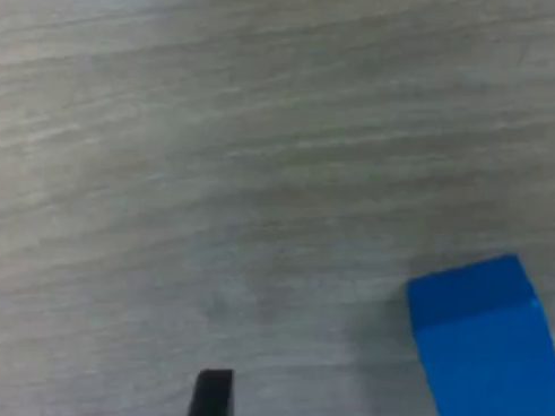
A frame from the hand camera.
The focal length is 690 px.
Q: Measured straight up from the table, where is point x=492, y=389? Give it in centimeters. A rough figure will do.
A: 3 cm
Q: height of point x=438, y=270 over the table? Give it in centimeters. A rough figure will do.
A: 0 cm
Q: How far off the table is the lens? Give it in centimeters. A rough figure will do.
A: 15 cm
